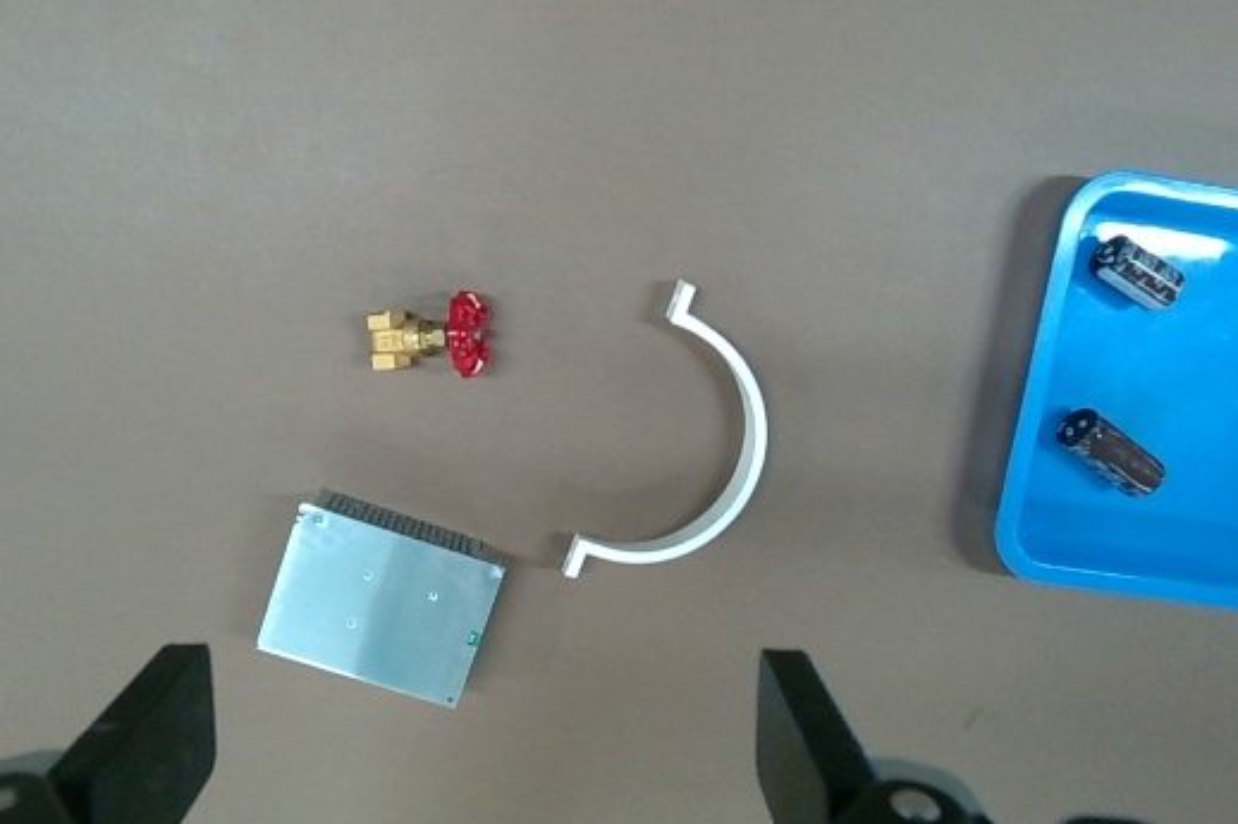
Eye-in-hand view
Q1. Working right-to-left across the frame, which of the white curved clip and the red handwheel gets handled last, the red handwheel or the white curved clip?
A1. The red handwheel

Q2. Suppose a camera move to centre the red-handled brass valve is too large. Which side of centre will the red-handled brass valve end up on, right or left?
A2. Right

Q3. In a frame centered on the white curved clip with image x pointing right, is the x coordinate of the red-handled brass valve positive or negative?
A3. Negative

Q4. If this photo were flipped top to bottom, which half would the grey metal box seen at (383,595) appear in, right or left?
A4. Left

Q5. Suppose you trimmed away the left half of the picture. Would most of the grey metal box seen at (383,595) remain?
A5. No

